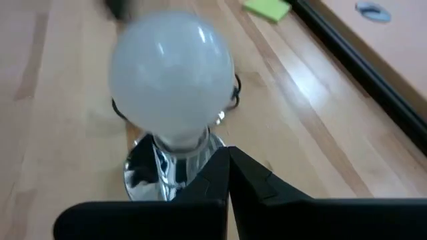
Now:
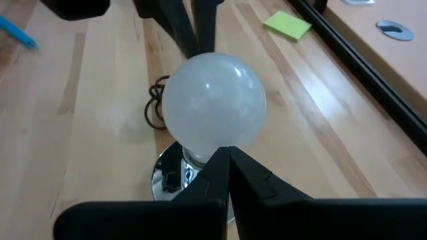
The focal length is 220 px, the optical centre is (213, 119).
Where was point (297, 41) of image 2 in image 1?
[277, 22]
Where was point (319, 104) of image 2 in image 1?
[300, 85]
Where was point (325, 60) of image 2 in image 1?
[306, 41]
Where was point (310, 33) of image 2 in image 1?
[291, 15]
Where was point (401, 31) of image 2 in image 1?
[379, 11]
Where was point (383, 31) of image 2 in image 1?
[363, 13]
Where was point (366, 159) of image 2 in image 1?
[347, 138]
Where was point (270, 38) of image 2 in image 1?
[249, 19]
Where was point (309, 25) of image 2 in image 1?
[288, 6]
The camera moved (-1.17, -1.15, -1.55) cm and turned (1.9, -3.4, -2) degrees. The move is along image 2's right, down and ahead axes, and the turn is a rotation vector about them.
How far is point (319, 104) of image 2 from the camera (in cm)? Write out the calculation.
In image 1: (300, 85)
Lens distortion: small
Corrected for the turn = (300, 85) rotated by (-1.9, 3.4, 2) degrees = (316, 95)
Shift in y = 95 - 104 = -9 px, too small to triangulate
Estimated depth: about 31.4 cm
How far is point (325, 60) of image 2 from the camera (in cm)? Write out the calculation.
In image 1: (306, 41)
Lens distortion: small
Corrected for the turn = (306, 41) rotated by (-1.9, 3.4, 2) degrees = (323, 51)
Shift in y = 51 - 60 = -9 px, too small to triangulate
Estimated depth: about 37.9 cm
